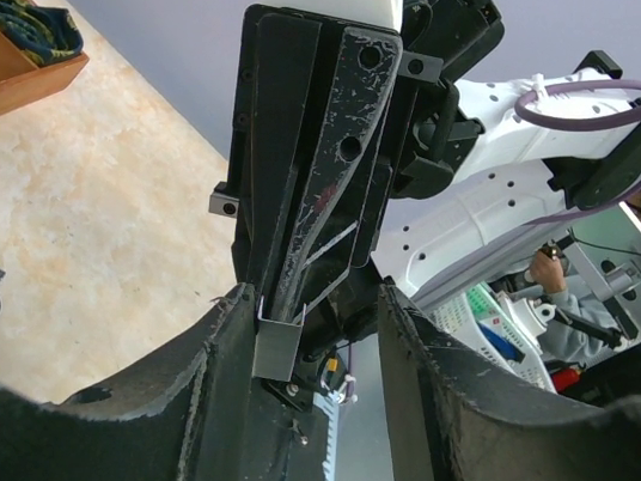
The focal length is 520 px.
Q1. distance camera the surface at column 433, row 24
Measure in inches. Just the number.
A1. 10.0

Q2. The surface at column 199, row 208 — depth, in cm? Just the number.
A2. 63.7

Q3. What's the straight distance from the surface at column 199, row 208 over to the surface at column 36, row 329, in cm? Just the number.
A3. 28.9

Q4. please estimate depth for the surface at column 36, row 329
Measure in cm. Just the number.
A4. 37.4

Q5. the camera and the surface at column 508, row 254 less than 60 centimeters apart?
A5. No

